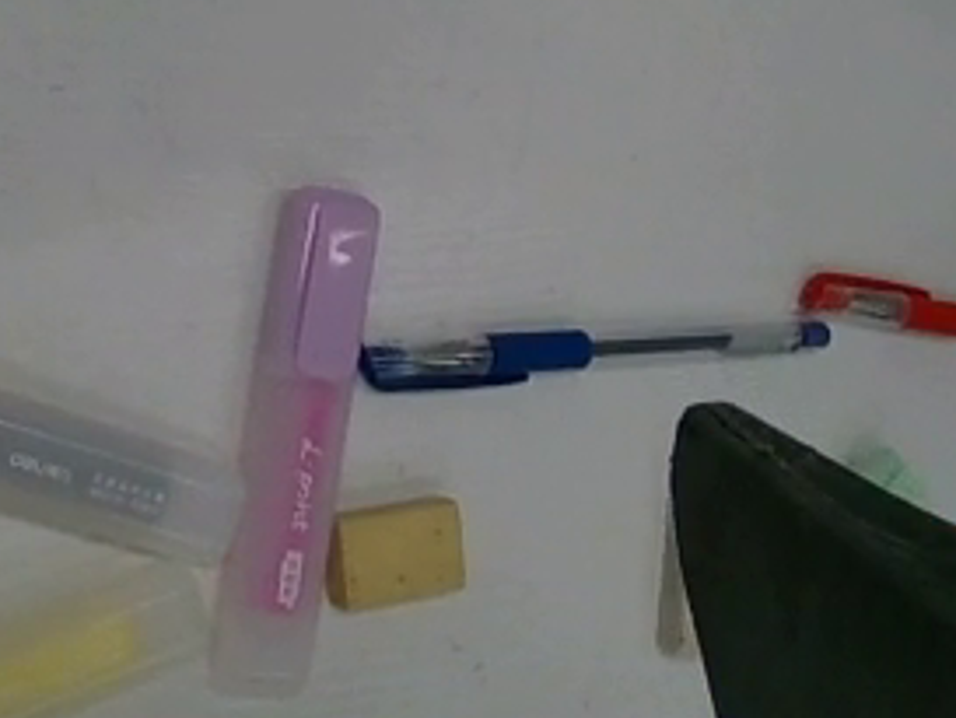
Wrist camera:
1. If the blue pen @ [499, 359] drifted to the right in the image and the pink marker pen @ [327, 229] didn't move, would the two get closer horizontally?
A) yes
B) no
B) no
2. A curtain drawn across the picture starting from the right side would cover which first, the blue pen @ [499, 359] or the pink marker pen @ [327, 229]?
A) the blue pen
B) the pink marker pen
A) the blue pen
